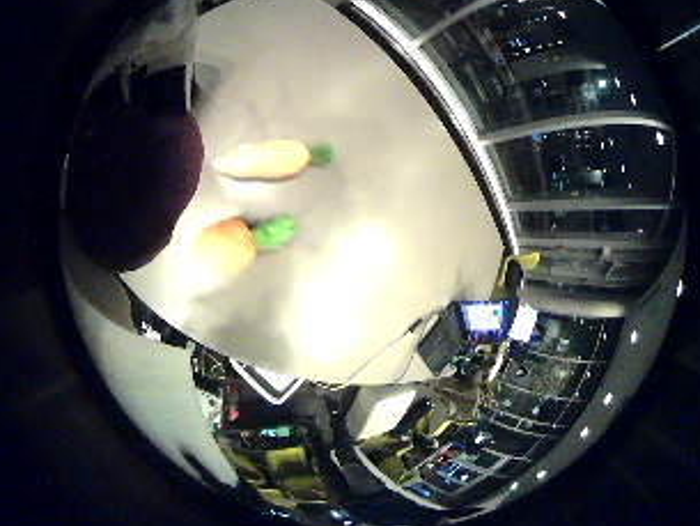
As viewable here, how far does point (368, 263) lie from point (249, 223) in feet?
0.918

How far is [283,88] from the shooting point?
23.2 centimetres

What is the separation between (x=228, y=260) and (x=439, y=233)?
23.34 inches

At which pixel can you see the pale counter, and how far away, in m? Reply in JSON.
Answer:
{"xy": [361, 265], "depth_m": 0.423}

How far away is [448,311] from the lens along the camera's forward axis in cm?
64.0

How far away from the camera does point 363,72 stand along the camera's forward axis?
28.2 centimetres

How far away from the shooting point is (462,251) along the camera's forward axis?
2.109ft

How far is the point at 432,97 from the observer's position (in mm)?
956

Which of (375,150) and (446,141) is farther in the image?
(446,141)

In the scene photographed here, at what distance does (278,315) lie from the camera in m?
0.356

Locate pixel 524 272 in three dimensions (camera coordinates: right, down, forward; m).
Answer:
(2.481, 0.320, 1.760)

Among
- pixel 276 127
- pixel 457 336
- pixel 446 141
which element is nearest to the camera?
pixel 276 127

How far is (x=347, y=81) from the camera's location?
0.912ft

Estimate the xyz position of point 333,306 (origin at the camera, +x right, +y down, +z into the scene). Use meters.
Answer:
(-0.038, 0.103, 0.412)

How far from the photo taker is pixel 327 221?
1.179ft

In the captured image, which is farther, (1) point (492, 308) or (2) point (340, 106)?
(1) point (492, 308)

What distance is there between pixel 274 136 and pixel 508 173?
3308 millimetres

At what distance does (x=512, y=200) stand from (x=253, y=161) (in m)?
3.148
